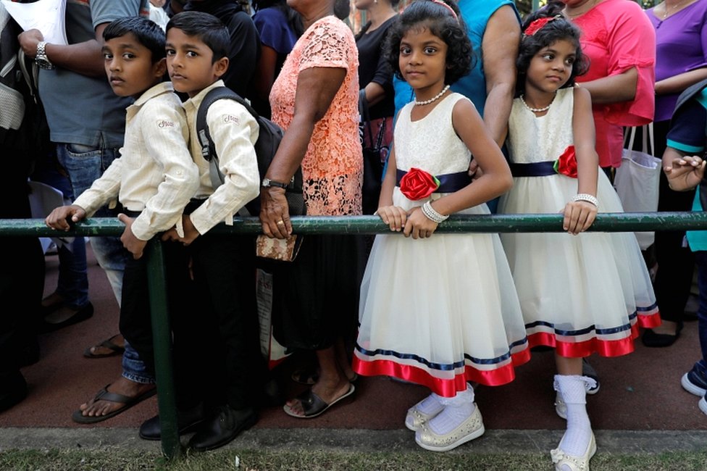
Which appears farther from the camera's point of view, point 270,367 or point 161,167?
point 270,367

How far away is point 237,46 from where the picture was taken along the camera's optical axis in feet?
7.84

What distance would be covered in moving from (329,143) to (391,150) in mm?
241

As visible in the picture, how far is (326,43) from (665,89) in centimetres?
186

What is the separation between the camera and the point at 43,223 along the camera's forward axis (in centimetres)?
186

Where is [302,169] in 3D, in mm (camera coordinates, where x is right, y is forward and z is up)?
(-191, 2131, 246)

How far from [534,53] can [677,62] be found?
4.29ft

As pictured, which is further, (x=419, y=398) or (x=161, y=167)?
(x=419, y=398)

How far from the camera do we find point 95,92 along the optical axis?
243 cm

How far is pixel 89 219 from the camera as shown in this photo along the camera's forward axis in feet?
6.22

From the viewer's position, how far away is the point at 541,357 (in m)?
2.83

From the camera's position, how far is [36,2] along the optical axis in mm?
2459

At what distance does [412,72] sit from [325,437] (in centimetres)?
140

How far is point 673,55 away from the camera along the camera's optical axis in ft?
9.43

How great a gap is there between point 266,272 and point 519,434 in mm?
1192

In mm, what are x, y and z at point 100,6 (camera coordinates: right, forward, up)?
(-1006, 2260, 911)

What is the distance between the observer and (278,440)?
86.1 inches

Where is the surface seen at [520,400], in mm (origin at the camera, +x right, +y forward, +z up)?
(715, 2436, -706)

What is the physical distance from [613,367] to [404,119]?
162 centimetres

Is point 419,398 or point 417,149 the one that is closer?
point 417,149

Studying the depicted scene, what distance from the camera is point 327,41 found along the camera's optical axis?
197cm
